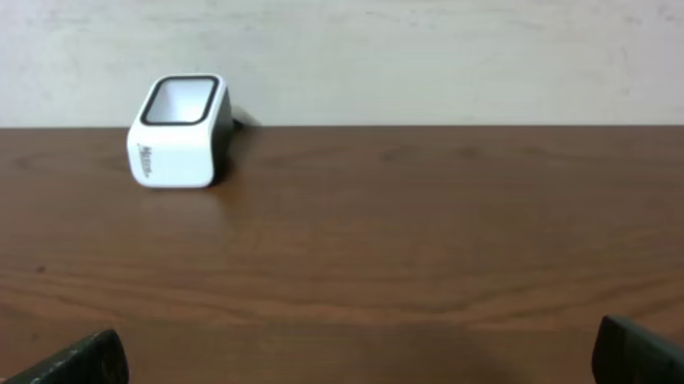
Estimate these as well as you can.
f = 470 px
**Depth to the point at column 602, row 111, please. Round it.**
The point at column 602, row 111 sits about 57 centimeters away.

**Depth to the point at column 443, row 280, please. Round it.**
The point at column 443, row 280 sits about 35 centimeters away.

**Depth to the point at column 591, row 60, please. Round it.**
The point at column 591, row 60 sits about 55 centimeters away.

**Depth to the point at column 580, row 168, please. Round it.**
The point at column 580, row 168 sits about 49 centimeters away.

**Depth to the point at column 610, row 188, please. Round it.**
The point at column 610, row 188 sits about 45 centimeters away.

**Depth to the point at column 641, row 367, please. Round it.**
The point at column 641, row 367 sits about 8 centimeters away.

